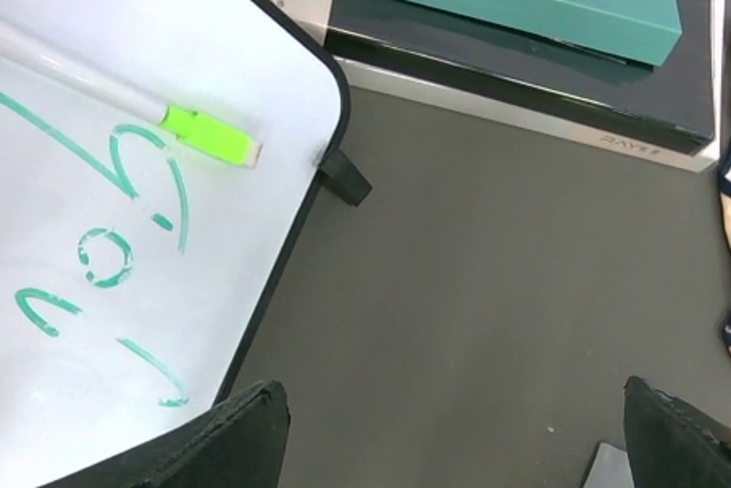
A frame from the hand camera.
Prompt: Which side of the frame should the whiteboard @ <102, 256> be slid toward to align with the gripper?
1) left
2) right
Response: 2)

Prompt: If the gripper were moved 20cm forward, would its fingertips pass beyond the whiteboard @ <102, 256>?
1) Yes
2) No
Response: 1)

